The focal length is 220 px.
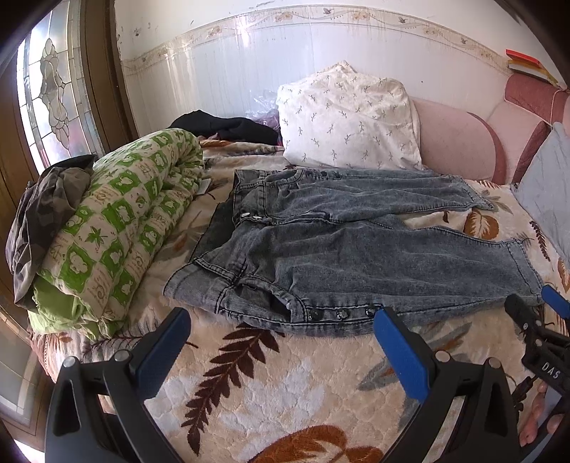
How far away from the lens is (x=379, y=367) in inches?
7.13

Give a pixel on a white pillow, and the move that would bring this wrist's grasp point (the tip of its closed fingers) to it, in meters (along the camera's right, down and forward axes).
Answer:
(345, 117), offset (0.155, -0.339, 0.313)

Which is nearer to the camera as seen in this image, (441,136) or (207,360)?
(207,360)

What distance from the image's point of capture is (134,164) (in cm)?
25.9

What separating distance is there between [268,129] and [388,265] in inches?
19.97

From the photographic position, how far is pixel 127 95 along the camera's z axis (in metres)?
0.692

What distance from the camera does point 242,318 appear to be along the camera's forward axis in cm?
21.2

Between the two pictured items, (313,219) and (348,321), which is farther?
(313,219)

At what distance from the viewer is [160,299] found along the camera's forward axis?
9.85 inches

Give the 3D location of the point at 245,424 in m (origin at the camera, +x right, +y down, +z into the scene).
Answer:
(-0.033, 0.167, 0.151)

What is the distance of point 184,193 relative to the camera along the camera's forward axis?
407mm

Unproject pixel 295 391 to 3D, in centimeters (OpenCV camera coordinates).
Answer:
(1.4, 13.9, 17.5)

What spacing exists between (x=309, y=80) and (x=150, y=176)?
1.677 feet

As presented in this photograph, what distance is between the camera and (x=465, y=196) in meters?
0.381

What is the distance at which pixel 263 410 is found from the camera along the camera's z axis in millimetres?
162

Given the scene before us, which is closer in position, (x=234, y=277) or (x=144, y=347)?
(x=144, y=347)

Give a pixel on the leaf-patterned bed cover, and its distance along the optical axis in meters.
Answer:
(285, 391), 0.175 meters

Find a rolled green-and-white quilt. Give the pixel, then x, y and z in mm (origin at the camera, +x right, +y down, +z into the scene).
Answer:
[118,227], at (-195, -21, 209)

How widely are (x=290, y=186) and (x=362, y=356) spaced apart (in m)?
0.323

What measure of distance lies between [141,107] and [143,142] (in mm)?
857
